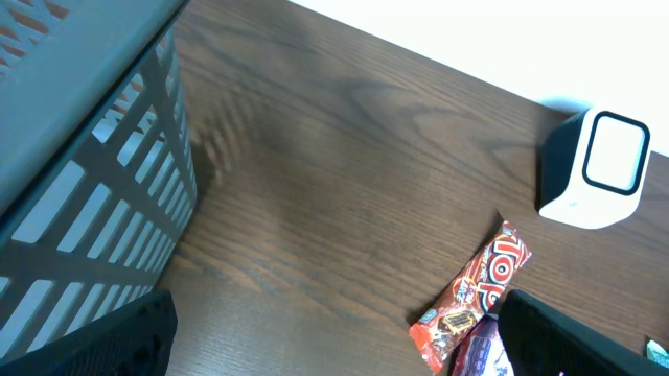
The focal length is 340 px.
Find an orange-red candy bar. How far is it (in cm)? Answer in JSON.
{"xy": [473, 292], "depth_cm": 34.5}
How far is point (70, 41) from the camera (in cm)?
9.5
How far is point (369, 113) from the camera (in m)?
0.41
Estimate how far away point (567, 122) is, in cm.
41.2
